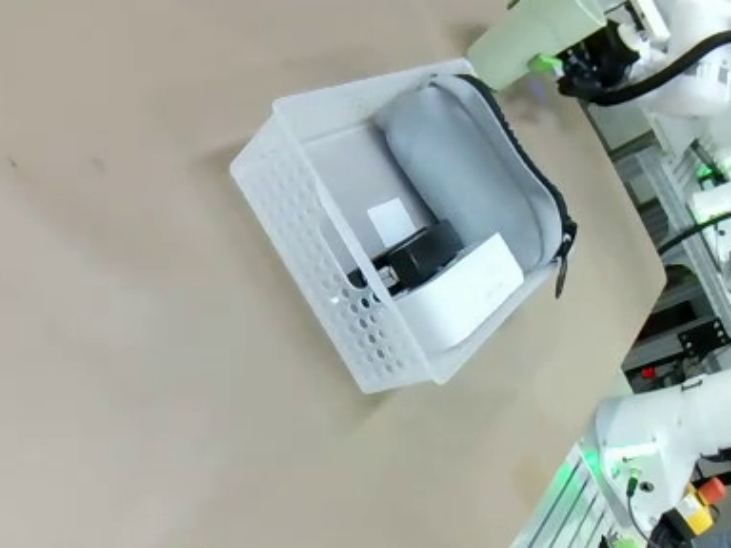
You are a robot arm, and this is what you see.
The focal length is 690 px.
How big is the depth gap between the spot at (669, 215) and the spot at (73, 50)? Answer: 143.1 cm
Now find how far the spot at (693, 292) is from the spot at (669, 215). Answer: 34.1 cm
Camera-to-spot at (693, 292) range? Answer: 205.0 cm
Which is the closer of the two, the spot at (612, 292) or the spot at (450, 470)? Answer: the spot at (450, 470)
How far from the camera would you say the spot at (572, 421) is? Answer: 67.7 cm
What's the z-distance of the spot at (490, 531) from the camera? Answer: 53.0 cm
